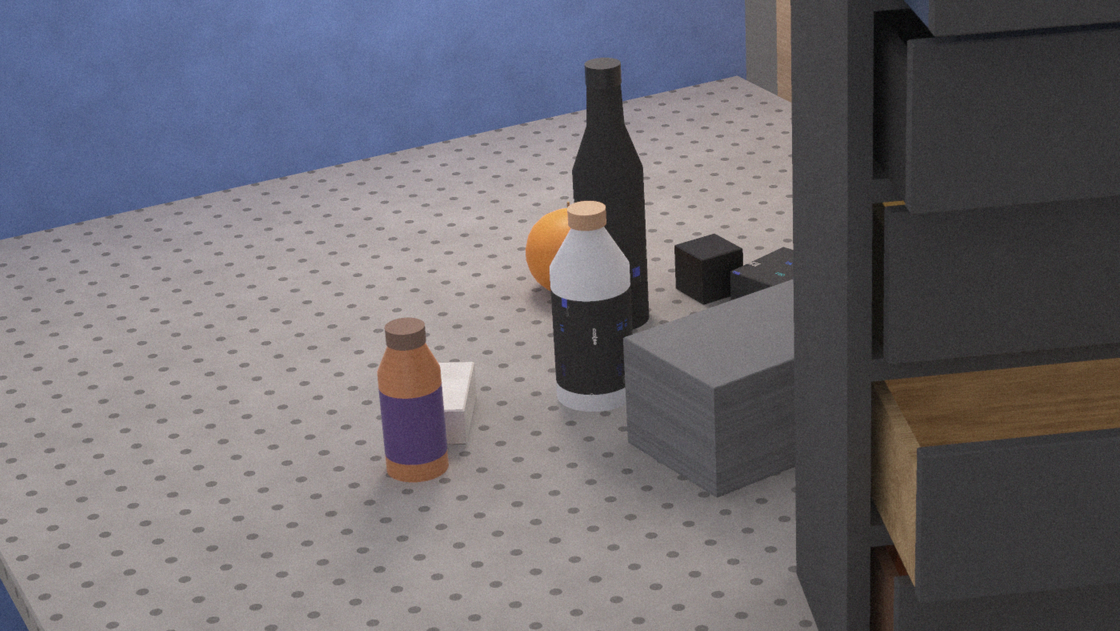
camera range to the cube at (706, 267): 6.2 feet
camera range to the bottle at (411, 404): 5.3 feet
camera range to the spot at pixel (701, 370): 5.2 feet
